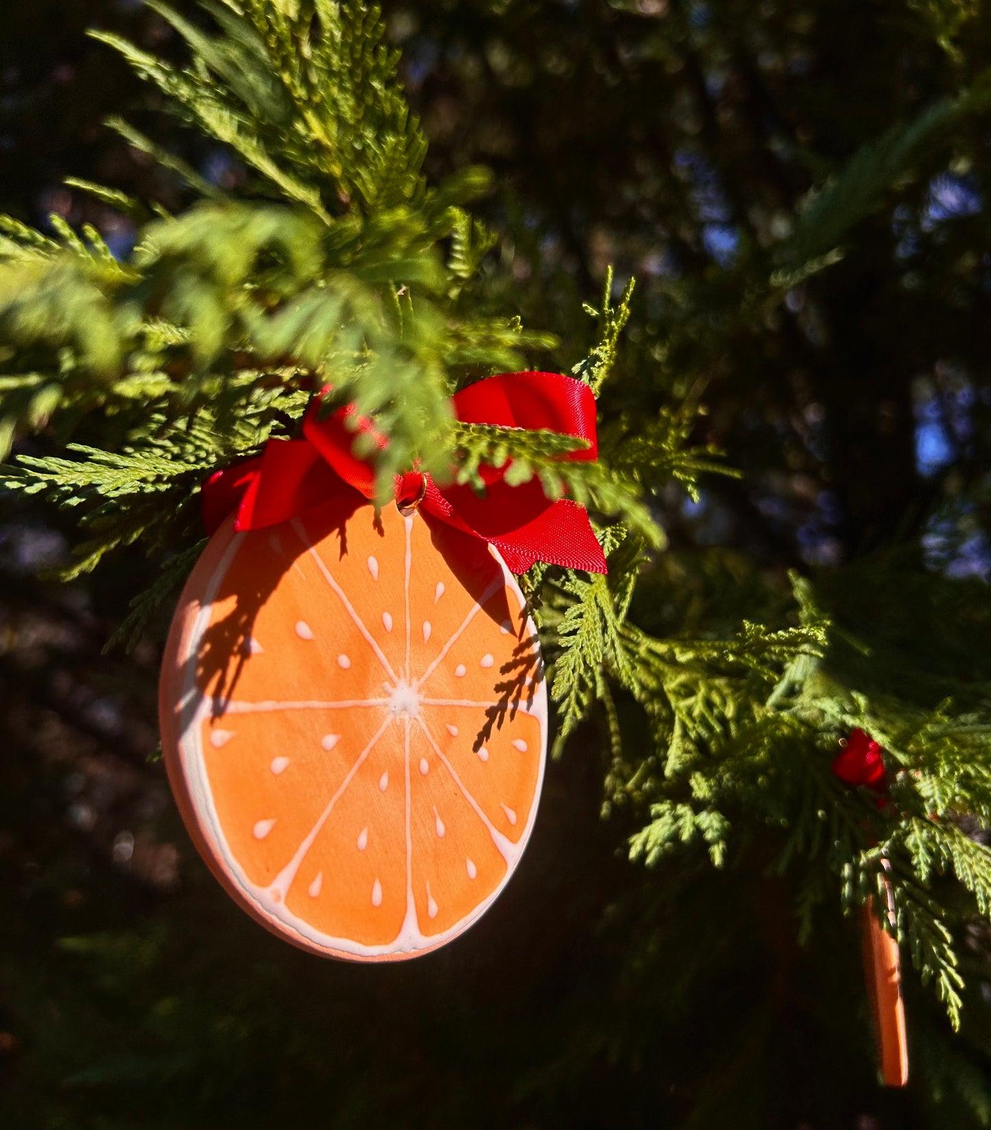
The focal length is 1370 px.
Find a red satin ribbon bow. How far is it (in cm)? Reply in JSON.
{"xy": [453, 505], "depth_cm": 25.5}
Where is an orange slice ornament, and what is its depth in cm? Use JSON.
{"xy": [356, 726], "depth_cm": 24.4}
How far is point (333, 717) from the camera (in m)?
0.242
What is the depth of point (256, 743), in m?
0.232
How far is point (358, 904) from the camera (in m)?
0.244
